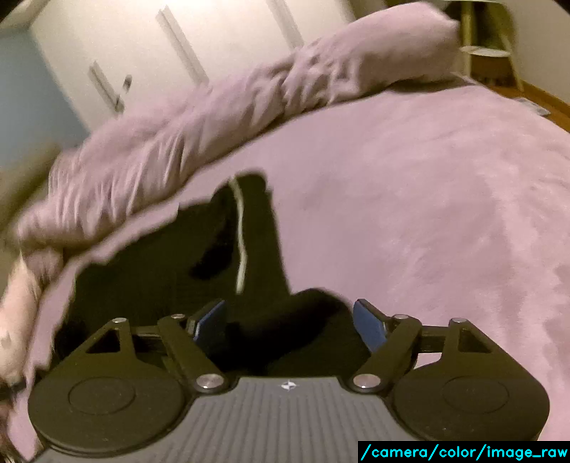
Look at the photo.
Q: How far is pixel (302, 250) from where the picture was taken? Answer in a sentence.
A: The camera's distance to pixel (302, 250) comes out to 28.9 cm.
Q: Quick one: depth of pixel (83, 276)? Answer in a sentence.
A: Seen from the camera, pixel (83, 276) lies at a depth of 42.4 cm.
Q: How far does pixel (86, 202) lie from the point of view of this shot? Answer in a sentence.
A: From the viewpoint of this photo, pixel (86, 202) is 60.4 cm away.
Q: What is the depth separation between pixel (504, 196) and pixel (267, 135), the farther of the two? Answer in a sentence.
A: The depth of pixel (267, 135) exceeds that of pixel (504, 196) by 37.5 cm.
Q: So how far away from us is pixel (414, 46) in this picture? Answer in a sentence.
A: The camera is separated from pixel (414, 46) by 38.3 cm.
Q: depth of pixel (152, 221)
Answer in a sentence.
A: The z-distance from the camera to pixel (152, 221) is 56.7 cm.
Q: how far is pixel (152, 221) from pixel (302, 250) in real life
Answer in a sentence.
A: Measured point to point, pixel (302, 250) and pixel (152, 221) are 44.1 cm apart.
